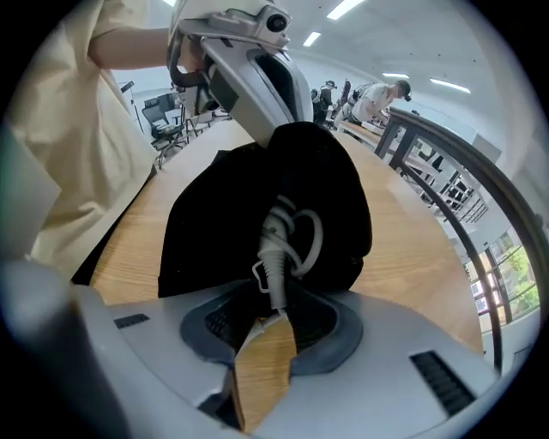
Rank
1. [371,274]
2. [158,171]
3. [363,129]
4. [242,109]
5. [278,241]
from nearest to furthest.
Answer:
[242,109] → [278,241] → [371,274] → [158,171] → [363,129]

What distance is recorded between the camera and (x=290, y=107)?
3.12 inches

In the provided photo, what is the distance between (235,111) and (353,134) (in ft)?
5.813

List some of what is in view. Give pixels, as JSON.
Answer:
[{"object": "grey cord", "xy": [281, 237]}]

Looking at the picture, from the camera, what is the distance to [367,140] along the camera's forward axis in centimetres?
95.7

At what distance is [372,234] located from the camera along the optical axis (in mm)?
183

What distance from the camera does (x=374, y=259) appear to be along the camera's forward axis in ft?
0.504

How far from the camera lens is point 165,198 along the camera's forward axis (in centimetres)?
19.2

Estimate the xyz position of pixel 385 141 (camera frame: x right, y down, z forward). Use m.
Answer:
(0.617, -0.411, 0.527)

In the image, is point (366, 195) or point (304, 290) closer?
point (304, 290)

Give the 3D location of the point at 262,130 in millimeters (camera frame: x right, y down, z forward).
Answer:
(-8, -57, 78)

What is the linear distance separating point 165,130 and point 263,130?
8.181ft

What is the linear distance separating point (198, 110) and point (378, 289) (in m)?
0.305

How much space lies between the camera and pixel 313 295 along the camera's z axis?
69 millimetres

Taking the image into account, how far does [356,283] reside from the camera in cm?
13.2

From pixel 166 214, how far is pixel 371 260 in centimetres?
31.4

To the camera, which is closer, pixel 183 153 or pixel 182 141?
pixel 183 153

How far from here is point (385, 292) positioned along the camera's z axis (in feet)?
0.398
